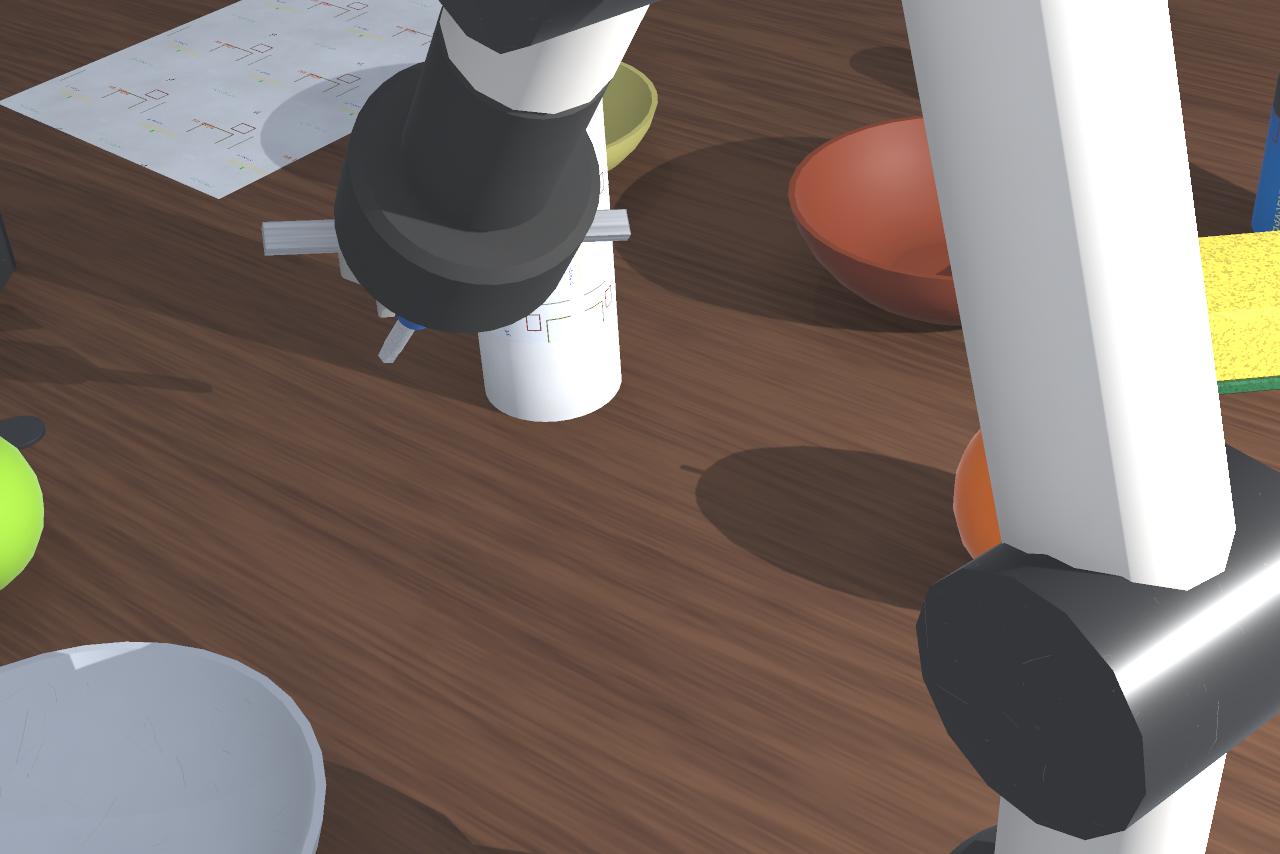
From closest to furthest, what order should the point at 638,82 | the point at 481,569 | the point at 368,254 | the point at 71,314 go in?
the point at 368,254 < the point at 481,569 < the point at 71,314 < the point at 638,82

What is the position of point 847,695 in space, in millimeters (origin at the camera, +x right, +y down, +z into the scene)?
(71, 92, 586)

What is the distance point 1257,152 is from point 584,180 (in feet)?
1.570

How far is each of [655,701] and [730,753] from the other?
0.116 feet

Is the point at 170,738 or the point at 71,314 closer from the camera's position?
the point at 170,738

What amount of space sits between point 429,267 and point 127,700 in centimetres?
17.1

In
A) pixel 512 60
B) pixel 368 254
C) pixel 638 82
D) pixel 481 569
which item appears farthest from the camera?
pixel 638 82

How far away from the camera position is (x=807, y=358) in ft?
2.475

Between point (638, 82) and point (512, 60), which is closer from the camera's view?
point (512, 60)

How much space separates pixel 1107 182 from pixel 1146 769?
0.122 metres

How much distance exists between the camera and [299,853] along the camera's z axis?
50.0cm

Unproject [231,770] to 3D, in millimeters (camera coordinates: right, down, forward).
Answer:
(-130, 109, 542)

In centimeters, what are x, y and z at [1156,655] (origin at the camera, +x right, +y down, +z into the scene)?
(10.8, 4.8, 35.7)

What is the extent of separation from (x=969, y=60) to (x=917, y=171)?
0.513 meters

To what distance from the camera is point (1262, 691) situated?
1.232 ft

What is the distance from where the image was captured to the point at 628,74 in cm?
92.5

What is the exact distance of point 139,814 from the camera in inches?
21.59

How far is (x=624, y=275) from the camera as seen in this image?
0.820m

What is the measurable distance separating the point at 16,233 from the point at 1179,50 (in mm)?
657

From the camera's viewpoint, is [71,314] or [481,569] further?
[71,314]

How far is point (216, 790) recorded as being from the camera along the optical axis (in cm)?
54.3

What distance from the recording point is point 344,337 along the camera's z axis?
788 millimetres

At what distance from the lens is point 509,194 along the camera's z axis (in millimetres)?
515
